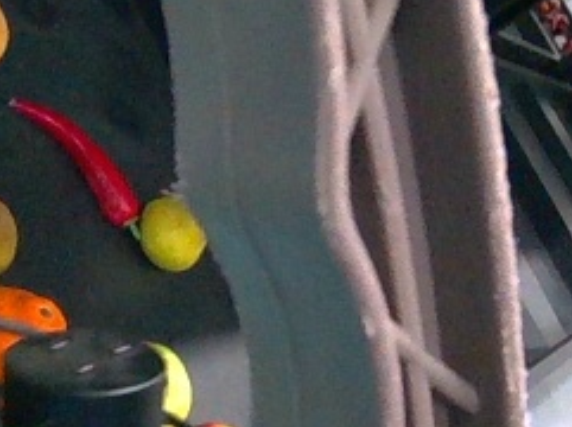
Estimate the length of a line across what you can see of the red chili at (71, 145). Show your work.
Real span ~ 14.3 cm
Edge pixels: (34, 102), (136, 220)
Apparent span = sqrt((136 - 34)**2 + (220 - 102)**2) = 156 px
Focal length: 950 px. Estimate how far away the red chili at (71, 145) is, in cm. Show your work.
Distance = focal length * real span / apparent span = 950 * 14.3 / 156 = 87.1 cm
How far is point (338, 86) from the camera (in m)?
0.06
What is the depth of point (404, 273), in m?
0.06
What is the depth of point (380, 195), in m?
0.06
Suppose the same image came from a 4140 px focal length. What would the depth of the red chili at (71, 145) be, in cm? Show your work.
Distance = focal length * real span / apparent span = 4140 * 14.3 / 156 = 379.5 cm
